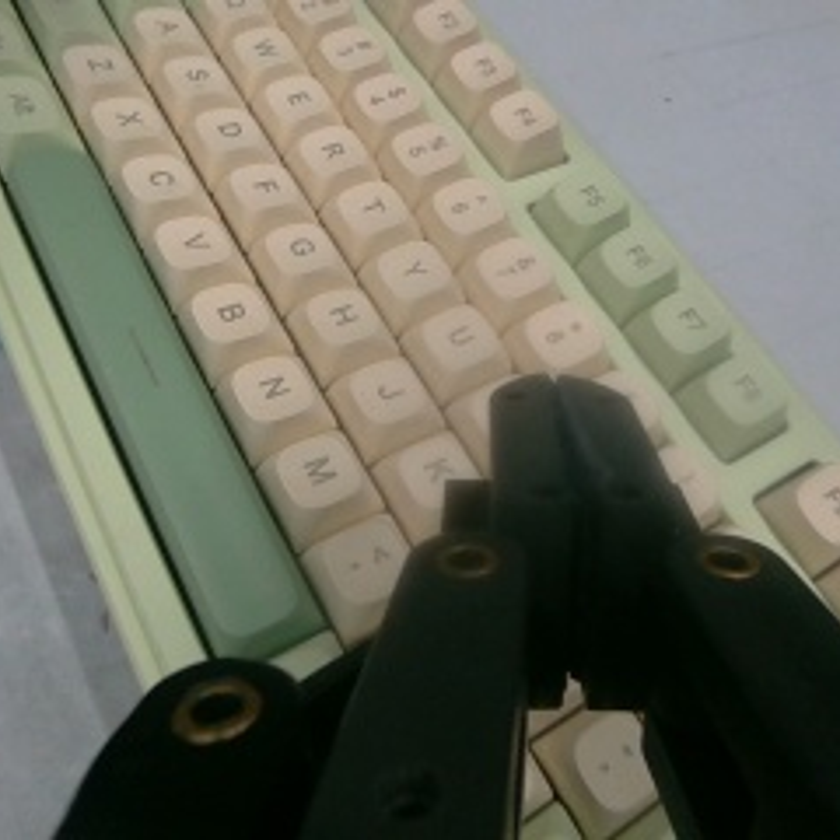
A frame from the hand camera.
Ignoring left and right, is the keyboard at (306, 232) up or down from the space bar in the picture?

up

Based on the photo, is the space bar too wide to grip with fingers that open to 2.9 cm?

no

Determine whether the space bar must move left or right to become horizontally centred in the image.

right

